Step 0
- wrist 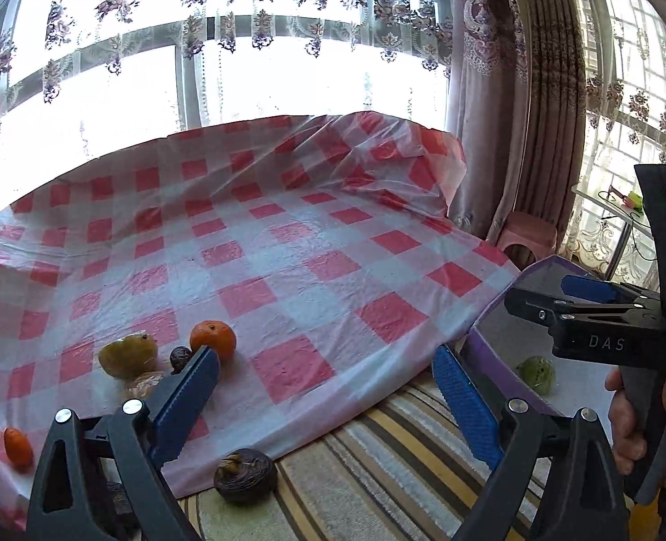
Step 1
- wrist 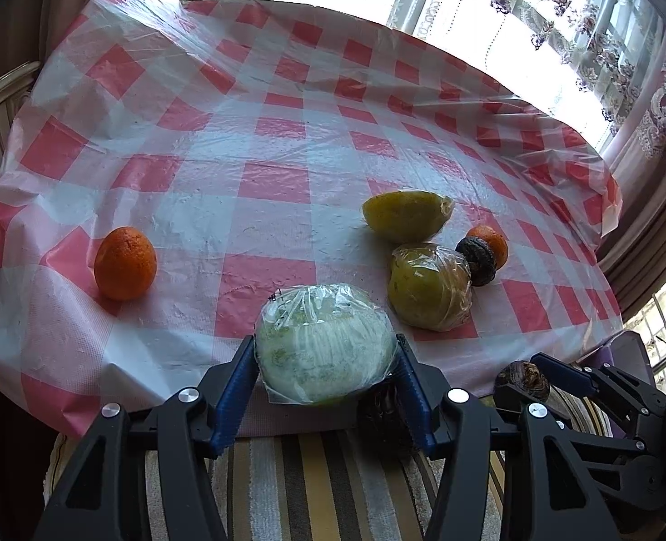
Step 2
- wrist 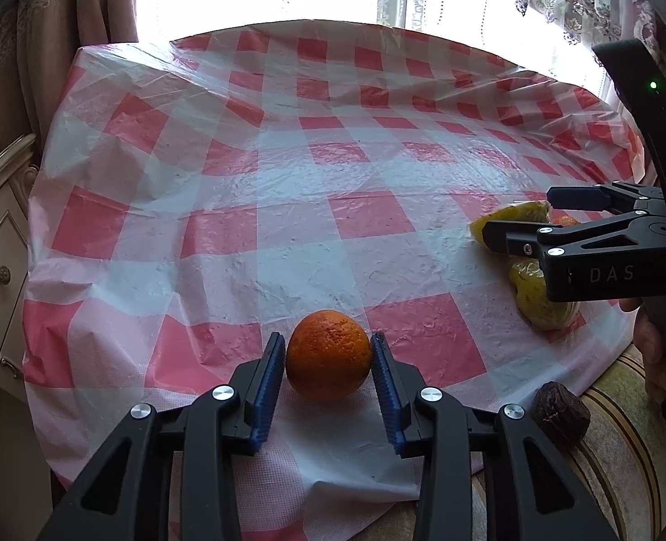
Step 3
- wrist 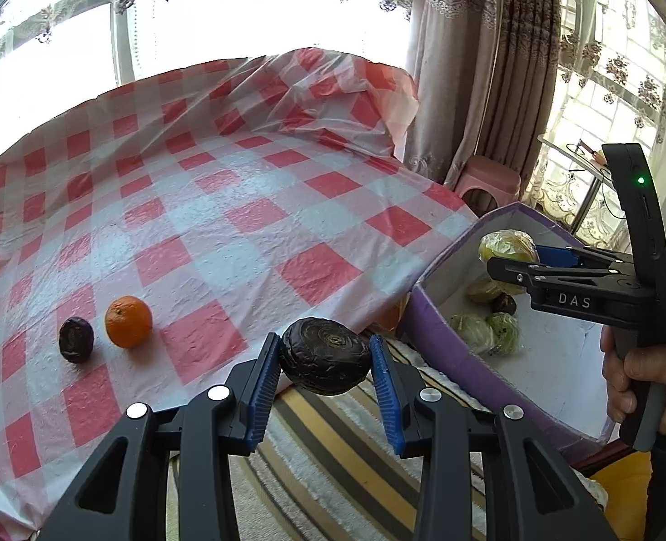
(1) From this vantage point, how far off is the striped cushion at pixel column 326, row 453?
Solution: ~5.0 inches
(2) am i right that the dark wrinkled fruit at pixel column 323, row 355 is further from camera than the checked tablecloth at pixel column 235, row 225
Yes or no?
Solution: no
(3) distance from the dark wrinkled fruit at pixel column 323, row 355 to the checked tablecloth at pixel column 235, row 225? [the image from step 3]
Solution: ~8.6 inches
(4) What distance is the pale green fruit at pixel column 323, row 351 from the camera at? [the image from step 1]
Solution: ~4.1 inches
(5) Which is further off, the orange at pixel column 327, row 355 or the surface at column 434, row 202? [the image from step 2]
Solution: the surface at column 434, row 202
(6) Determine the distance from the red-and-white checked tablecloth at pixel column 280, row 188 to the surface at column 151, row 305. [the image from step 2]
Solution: ~5.7 inches
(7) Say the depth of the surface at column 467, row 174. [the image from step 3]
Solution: ~42.2 inches
